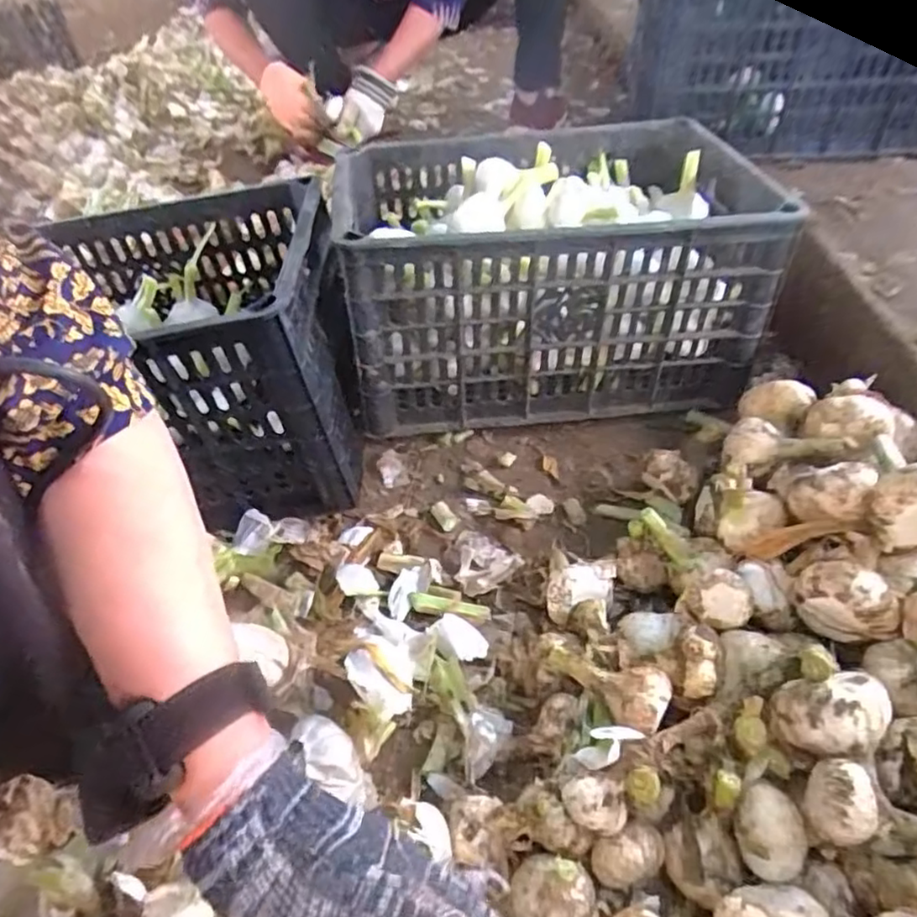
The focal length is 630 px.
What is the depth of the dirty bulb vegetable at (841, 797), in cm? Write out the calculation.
Opposite edges: (840, 758), (840, 847)
True size ≈ 4.9 cm
Size in pixels = 847 - 758 = 89 px
Depth = focal length · true size / size in pixels = 630 · 4.9 / 89 = 34.7 cm
